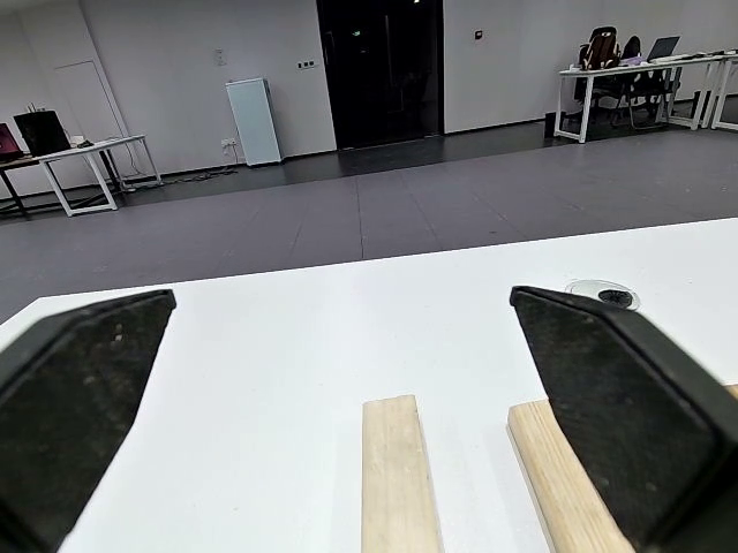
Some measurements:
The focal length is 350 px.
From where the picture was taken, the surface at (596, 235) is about 48.1 centimetres away.
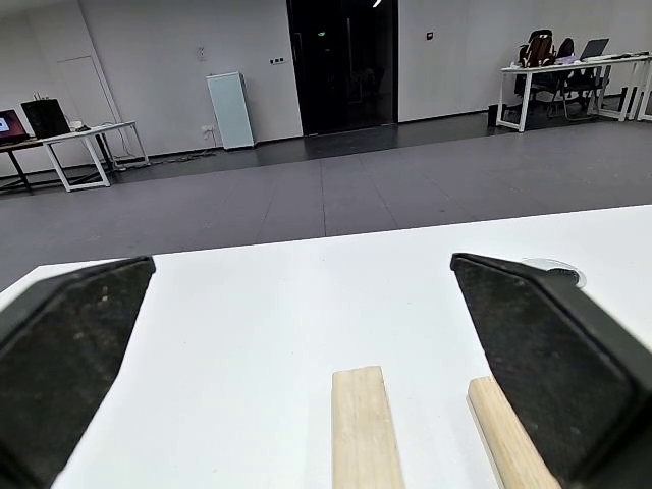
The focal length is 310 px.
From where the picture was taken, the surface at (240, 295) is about 39.0 centimetres away.
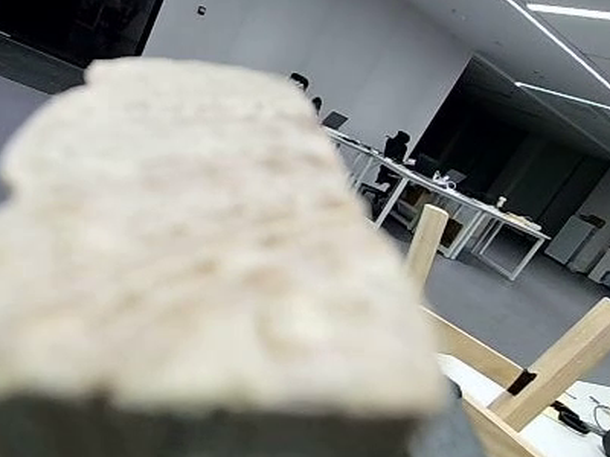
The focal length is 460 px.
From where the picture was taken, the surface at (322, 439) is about 4.9 centimetres away.
